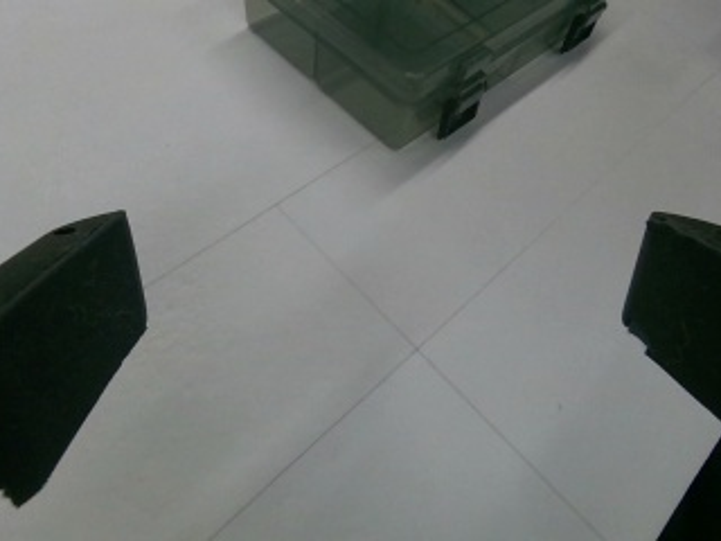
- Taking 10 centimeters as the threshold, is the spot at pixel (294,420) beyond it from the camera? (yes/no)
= Yes
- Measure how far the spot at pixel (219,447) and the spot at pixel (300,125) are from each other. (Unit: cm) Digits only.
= 16.3
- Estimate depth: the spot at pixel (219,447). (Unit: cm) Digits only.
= 17.4
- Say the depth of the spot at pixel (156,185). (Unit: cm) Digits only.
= 22.6
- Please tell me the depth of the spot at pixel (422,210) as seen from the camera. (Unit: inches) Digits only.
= 9.4
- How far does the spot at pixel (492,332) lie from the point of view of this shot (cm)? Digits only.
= 21.0
